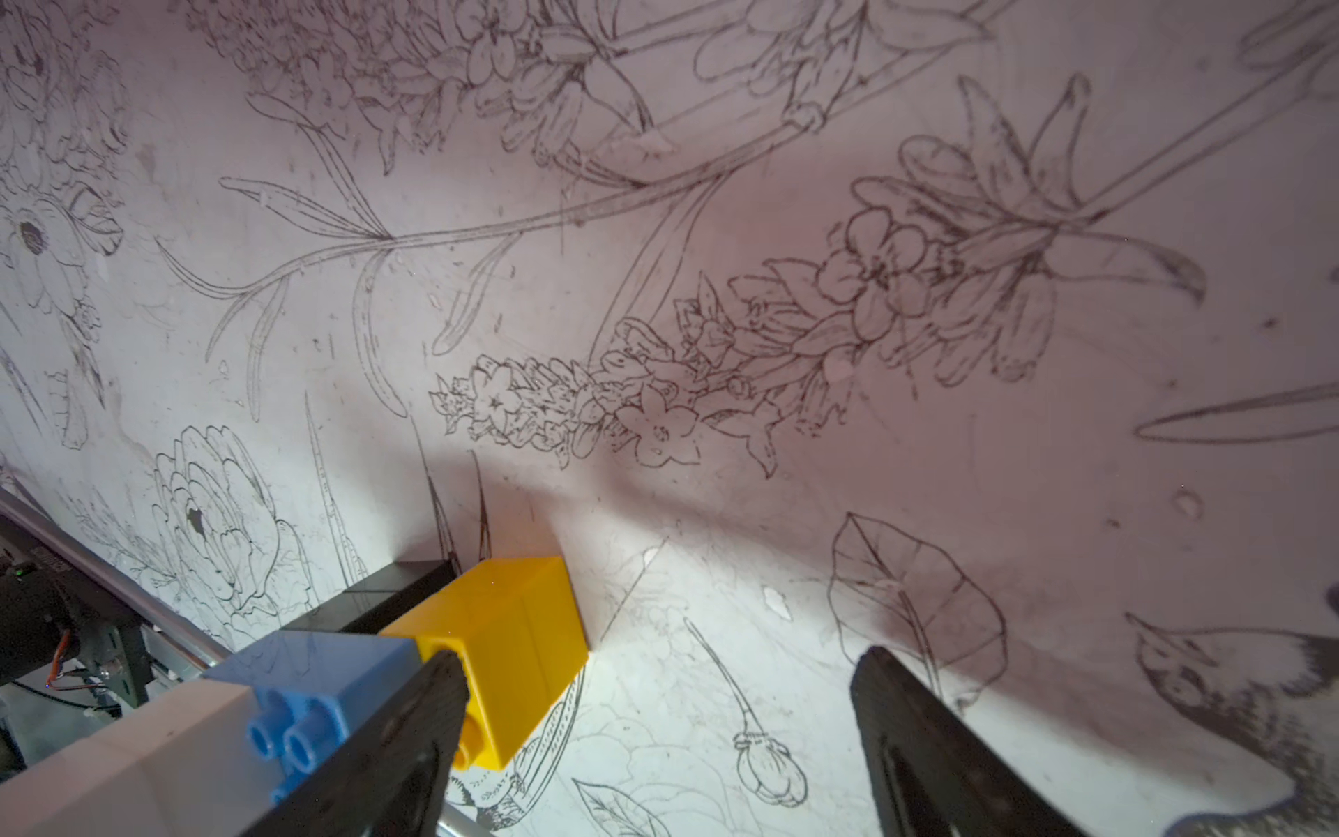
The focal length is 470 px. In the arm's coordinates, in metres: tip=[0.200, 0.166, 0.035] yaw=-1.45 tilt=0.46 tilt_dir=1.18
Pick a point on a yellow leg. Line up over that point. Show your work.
Yellow leg: pixel (508, 630)
Where the gripper would land: (708, 591)
Gap right in the image ≈ -0.044 m
Gap up in the image ≈ -0.008 m
Image right, in the arm's axes = (cos(yaw), sin(yaw)) = (cos(-1.45), sin(-1.45)) = (0.121, -0.993)
Image up, in the arm's axes = (-sin(yaw), cos(yaw)) = (0.993, 0.121)
Move = gap right × image right + gap up × image up = -0.044 × (0.121, -0.993) + (-0.008) × (0.993, 0.121) = (-0.013, 0.043) m
Goal = tip + move = (0.200, 0.166) + (-0.013, 0.043) = (0.187, 0.209) m
Distance to move = √((-0.013)² + 0.043²) = 0.045 m
Lined up already (within 0.02 m)? 0.045 ≥ 0.02, so no
